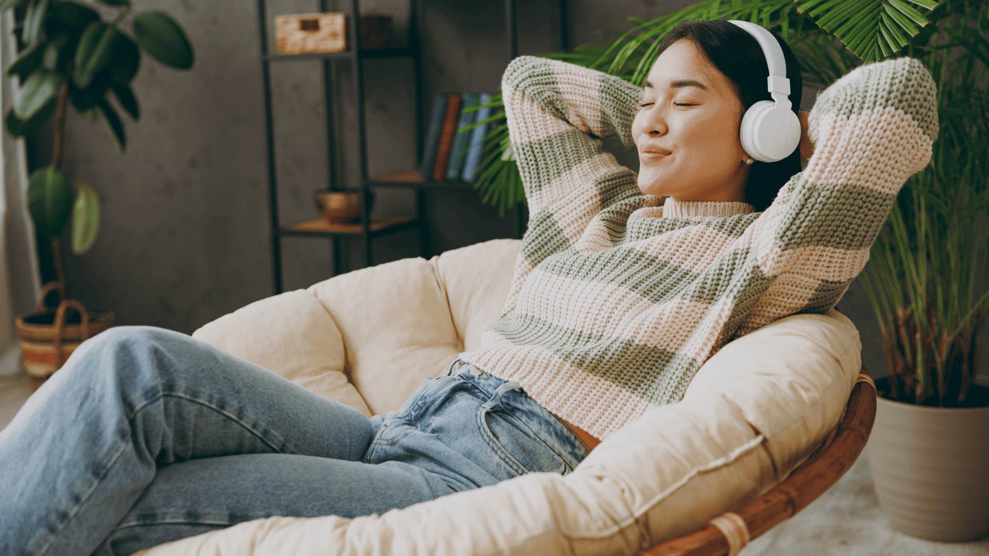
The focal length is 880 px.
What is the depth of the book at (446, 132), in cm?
245.1
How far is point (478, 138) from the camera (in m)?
2.41
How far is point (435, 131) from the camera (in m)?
2.47
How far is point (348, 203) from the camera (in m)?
2.66
